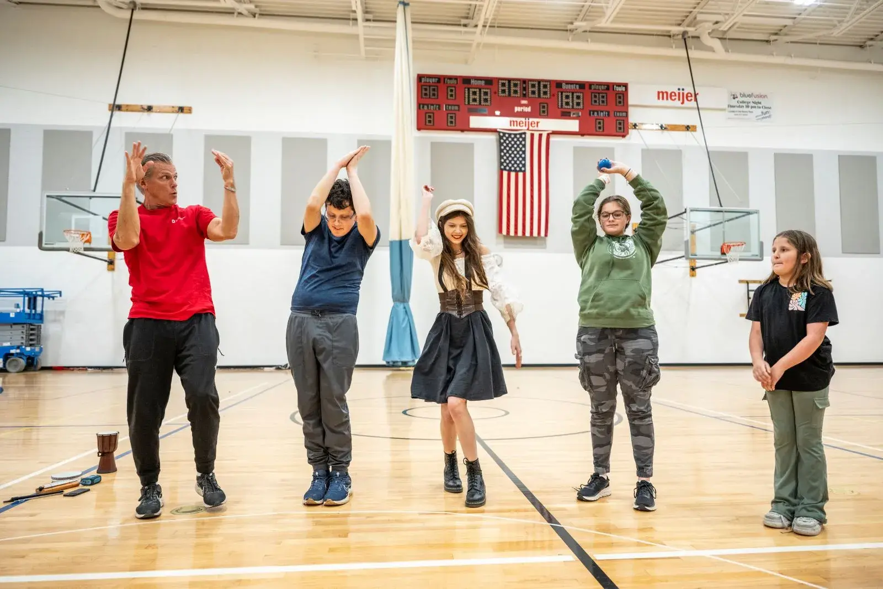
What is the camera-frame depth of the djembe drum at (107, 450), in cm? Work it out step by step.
Opposite edges: (107, 432), (108, 473)
Actual size across the line of sight ~ 22.0 cm
Apparent size = sqrt((108 - 107)**2 + (473 - 432)**2) = 41 px
Focal length ~ 590 px
Distance from the camera = focal length * actual size / apparent size = 590 * 22.0 / 41 = 316.6 cm
